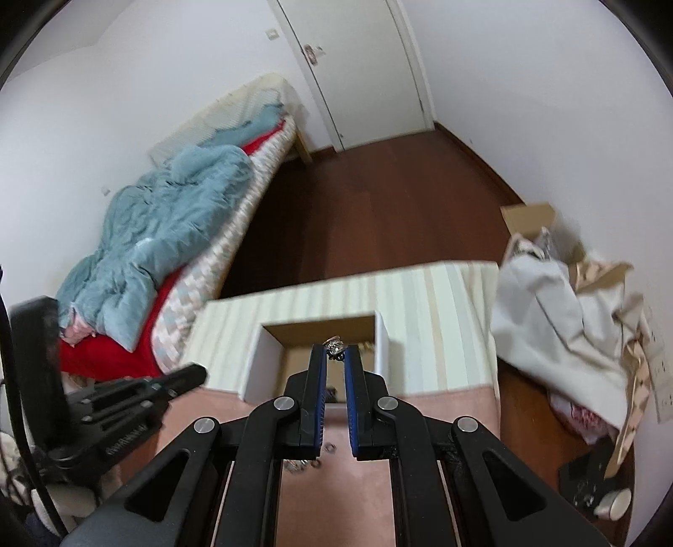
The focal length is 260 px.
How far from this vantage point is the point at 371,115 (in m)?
1.889

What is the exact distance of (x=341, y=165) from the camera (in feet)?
6.284

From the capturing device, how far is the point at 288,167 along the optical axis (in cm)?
228.2

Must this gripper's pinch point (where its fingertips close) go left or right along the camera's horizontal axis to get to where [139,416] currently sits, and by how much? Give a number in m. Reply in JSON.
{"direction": "left", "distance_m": 0.115}

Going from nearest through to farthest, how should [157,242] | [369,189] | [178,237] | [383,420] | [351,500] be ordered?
[383,420]
[351,500]
[157,242]
[178,237]
[369,189]

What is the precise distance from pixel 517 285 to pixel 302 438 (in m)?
0.746

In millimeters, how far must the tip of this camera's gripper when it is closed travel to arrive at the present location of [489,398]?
256

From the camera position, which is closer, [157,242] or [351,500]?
[351,500]

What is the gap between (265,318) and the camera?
0.480 metres

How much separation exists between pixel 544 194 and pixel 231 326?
1140 mm

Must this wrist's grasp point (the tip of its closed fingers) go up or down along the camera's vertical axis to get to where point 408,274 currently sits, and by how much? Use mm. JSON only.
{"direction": "up", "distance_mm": 55}

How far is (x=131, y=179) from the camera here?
7.080 feet

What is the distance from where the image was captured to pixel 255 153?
1298mm

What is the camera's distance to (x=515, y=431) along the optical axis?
1.654 ft

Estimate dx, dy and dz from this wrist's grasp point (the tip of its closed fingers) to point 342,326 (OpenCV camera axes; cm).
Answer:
(0.9, 1.9, 22.1)

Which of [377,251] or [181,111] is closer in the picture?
[377,251]

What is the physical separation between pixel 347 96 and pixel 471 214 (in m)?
1.505

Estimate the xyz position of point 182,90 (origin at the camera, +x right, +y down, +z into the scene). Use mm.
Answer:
(-1401, -1790, 1559)

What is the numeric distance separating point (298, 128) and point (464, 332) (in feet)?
7.321

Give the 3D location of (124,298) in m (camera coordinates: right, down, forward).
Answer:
(-0.545, 0.033, 0.508)

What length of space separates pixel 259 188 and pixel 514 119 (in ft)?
3.853

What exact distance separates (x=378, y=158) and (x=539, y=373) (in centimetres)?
178.7

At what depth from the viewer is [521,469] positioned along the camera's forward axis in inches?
1.61

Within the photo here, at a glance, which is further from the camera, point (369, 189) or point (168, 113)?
point (168, 113)

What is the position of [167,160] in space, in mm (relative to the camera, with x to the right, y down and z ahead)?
(-1715, -1275, 2022)

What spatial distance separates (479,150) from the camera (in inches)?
48.93

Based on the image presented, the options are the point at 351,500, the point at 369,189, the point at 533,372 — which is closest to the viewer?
the point at 351,500
